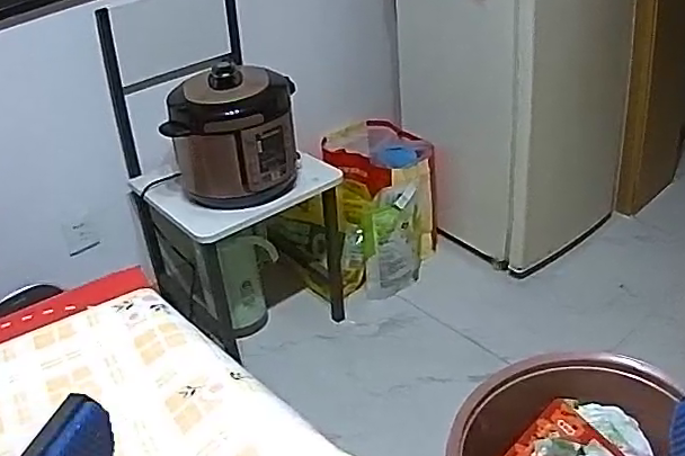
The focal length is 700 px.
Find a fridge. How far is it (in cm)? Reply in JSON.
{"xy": [512, 70], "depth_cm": 164.2}
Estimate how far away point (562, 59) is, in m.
1.674
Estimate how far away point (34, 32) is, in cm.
136.9
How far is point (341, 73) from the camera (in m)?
2.026
